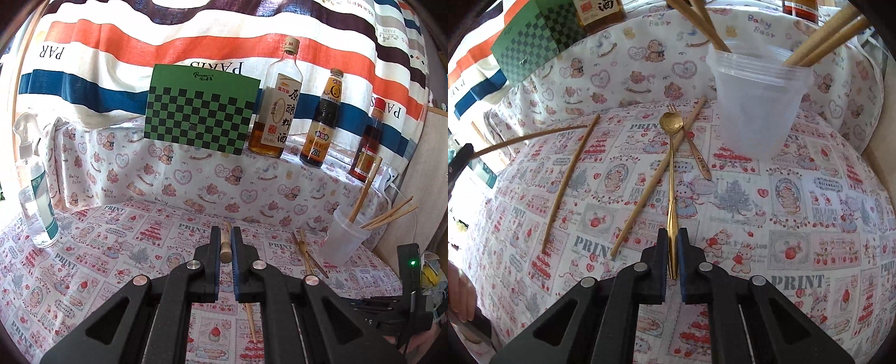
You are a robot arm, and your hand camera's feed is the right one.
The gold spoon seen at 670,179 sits 163 mm from the camera.
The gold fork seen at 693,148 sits 179 mm from the camera.
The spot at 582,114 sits 289 mm from the camera.
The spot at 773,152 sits 152 mm from the camera.
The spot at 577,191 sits 180 mm from the camera.
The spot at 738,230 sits 126 mm from the camera.
